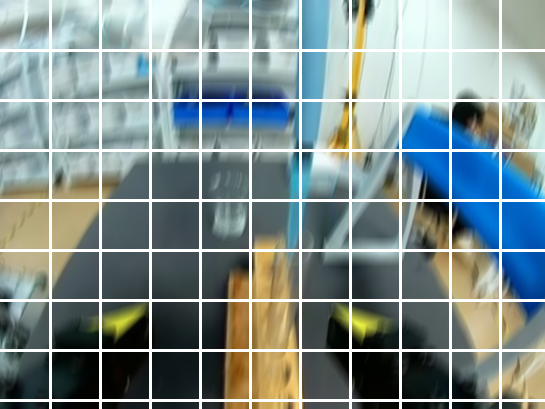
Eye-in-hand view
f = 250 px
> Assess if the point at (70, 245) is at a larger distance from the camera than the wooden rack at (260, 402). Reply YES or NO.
YES.
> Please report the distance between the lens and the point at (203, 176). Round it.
61 cm.
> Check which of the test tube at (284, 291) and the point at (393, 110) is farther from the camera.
The point at (393, 110).
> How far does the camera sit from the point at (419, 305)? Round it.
33 cm.
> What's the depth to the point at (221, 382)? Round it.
22 cm.
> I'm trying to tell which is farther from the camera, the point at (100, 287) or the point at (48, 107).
The point at (48, 107).
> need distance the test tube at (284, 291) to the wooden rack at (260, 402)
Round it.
10 cm.
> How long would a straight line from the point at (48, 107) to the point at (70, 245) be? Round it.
129 cm.
